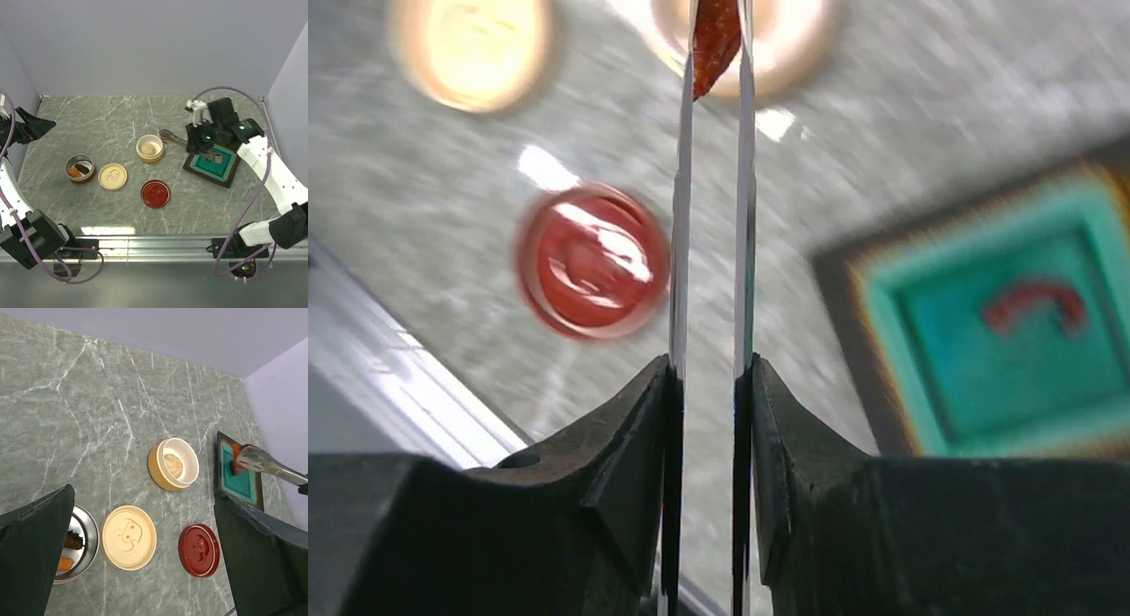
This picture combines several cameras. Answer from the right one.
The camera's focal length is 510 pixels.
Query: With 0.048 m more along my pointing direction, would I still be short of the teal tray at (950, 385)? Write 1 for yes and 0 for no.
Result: 1
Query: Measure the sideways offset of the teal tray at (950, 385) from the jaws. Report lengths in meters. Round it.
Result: Right: 0.15 m.
